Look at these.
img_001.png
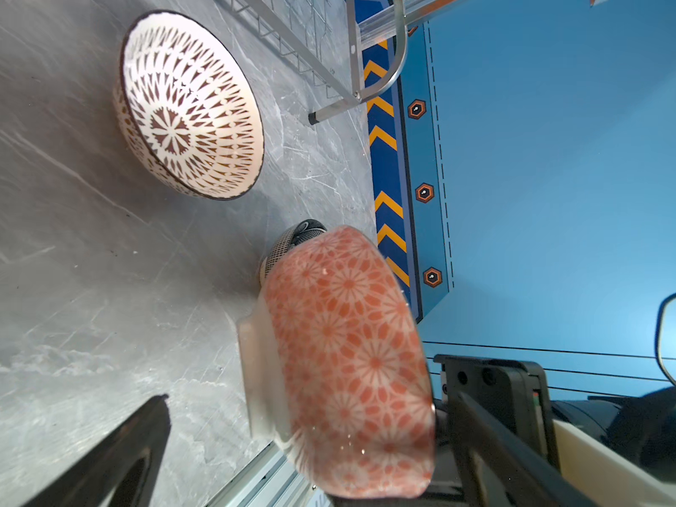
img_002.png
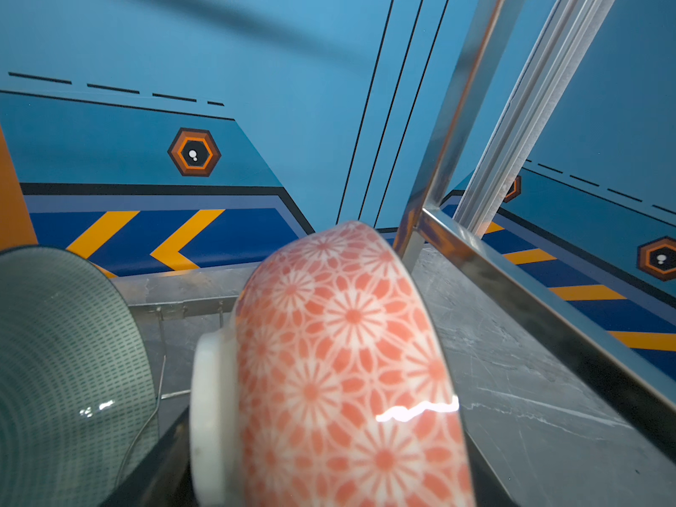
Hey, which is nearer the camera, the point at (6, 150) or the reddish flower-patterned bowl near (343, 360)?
The reddish flower-patterned bowl near (343, 360)
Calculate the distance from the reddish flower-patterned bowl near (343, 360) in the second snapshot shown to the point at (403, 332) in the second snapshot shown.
Approximately 0.014 meters
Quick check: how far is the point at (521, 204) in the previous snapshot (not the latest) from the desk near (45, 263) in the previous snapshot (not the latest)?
Approximately 0.743 meters
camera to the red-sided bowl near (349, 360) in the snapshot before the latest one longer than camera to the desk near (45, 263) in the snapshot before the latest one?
No
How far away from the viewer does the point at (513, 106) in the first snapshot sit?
Approximately 0.640 meters
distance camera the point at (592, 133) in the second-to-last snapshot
Approximately 0.584 meters
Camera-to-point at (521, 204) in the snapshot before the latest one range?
Approximately 0.637 meters
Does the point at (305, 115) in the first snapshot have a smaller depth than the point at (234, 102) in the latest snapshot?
No
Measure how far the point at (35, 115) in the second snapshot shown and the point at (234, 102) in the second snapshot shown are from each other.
Approximately 0.151 meters
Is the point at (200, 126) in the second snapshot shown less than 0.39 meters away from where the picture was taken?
Yes
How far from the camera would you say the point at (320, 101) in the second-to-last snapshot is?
Approximately 0.470 meters
